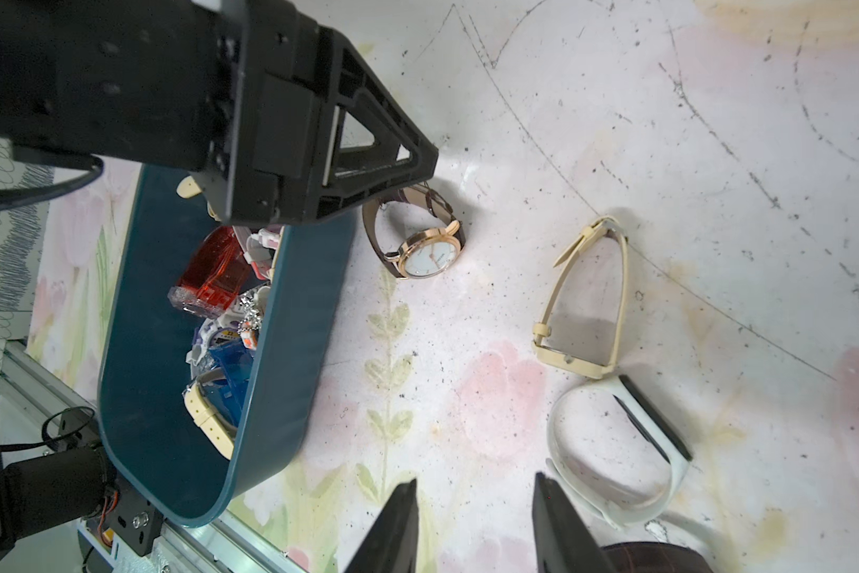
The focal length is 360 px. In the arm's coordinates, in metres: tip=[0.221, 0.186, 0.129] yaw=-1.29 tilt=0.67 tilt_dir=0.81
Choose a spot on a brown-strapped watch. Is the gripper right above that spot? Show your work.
Brown-strapped watch: pixel (411, 265)
Going straight down, the gripper lands at: (548, 417)
Gap right in the picture: about -0.081 m
Gap up in the picture: about 0.083 m
Picture right, in the arm's axes = (cos(yaw), sin(yaw)) = (cos(-1.29), sin(-1.29)) = (0.277, -0.961)
Picture up, in the arm's axes = (-sin(yaw), cos(yaw)) = (0.961, 0.277)
Move = gap right * picture right + gap up * picture up = -0.081 * (0.277, -0.961) + 0.083 * (0.961, 0.277) = (0.057, 0.101) m
Target = tip + move = (0.221, 0.186) + (0.057, 0.101) = (0.278, 0.287) m
Length of the move = sqrt(0.057^2 + 0.101^2) = 0.116 m
Lined up (within 0.02 m)? 0.116 >= 0.02, so no
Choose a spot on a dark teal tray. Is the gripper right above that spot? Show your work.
Dark teal tray: pixel (162, 452)
Going straight down, the gripper lands at: (548, 417)
Gap right in the picture: about -0.290 m
Gap up in the picture: about -0.042 m
Picture right, in the arm's axes = (cos(yaw), sin(yaw)) = (cos(-1.29), sin(-1.29)) = (0.277, -0.961)
Picture up, in the arm's axes = (-sin(yaw), cos(yaw)) = (0.961, 0.277)
Move = gap right * picture right + gap up * picture up = -0.290 * (0.277, -0.961) + (-0.042) * (0.961, 0.277) = (-0.121, 0.267) m
Target = tip + move = (0.221, 0.186) + (-0.121, 0.267) = (0.100, 0.453) m
Length of the move = sqrt((-0.121)^2 + 0.267^2) = 0.293 m
Lined up (within 0.02 m)? 0.293 >= 0.02, so no
